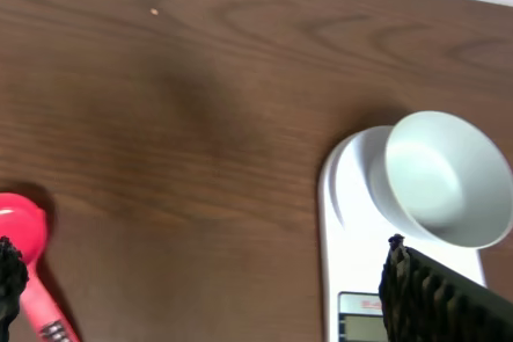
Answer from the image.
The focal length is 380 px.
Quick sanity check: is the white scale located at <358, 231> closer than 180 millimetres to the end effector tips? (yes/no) No
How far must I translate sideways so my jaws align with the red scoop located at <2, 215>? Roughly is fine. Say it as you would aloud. Left: one hundred sixty-five millimetres
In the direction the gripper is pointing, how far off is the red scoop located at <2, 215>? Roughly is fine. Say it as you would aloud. One hundred seventy-four millimetres
